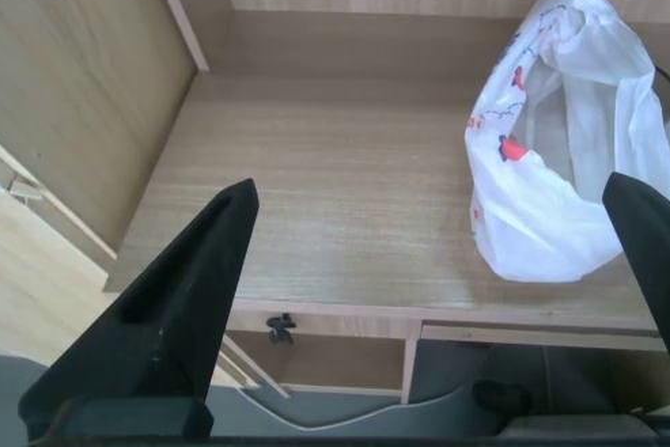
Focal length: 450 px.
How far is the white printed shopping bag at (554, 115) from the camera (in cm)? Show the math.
True size ≈ 28.1 cm
Edges: (528, 15), (595, 270)
Size in pixels = √((595 − 528)² + (270 − 15)²) = 264 px
Distance = focal length × true size / size in pixels = 450 × 28.1 / 264 = 47.9 cm
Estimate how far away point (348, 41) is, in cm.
65.9
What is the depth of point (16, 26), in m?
0.361
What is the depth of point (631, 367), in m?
0.990
